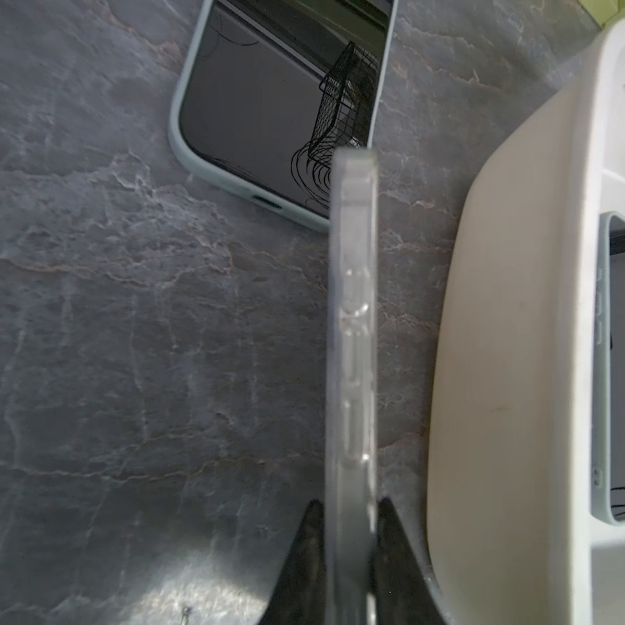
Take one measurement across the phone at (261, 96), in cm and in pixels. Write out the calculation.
Actual size ≈ 7.8 cm
Opposite edges: (178, 80), (373, 118)
Size in pixels = √((373 − 178)² + (118 − 80)²) = 199 px
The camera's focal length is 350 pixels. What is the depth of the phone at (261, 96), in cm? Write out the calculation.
Distance from the camera = focal length × actual size ÷ size in pixels = 350 × 7.8 ÷ 199 = 13.7 cm
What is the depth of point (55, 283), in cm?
10.0
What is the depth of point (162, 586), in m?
0.11
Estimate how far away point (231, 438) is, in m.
0.12
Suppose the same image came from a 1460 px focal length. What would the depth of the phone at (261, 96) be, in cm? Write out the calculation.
Distance from the camera = focal length × actual size ÷ size in pixels = 1460 × 7.8 ÷ 199 = 57.2 cm
